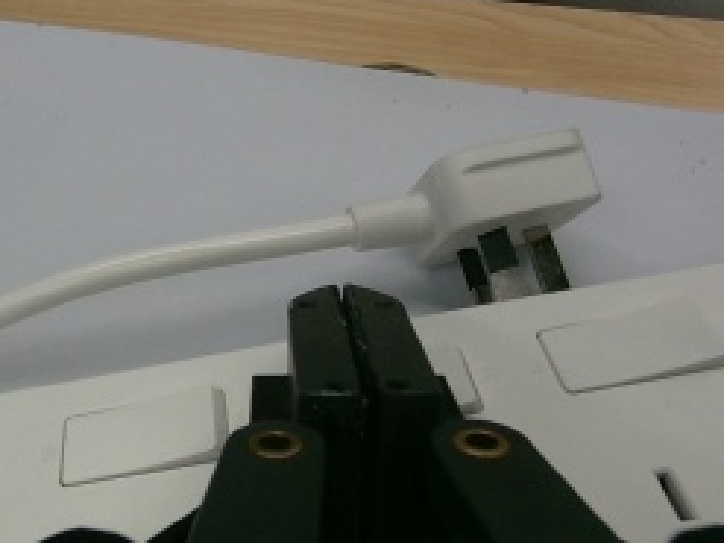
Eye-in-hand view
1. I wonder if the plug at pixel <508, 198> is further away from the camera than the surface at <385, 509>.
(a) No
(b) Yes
b
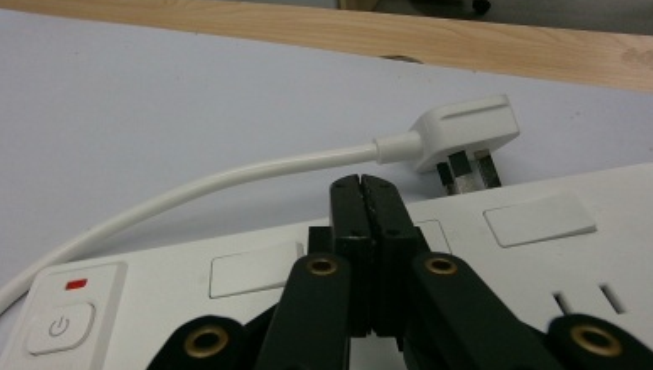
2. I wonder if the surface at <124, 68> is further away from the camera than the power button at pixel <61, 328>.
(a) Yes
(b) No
a
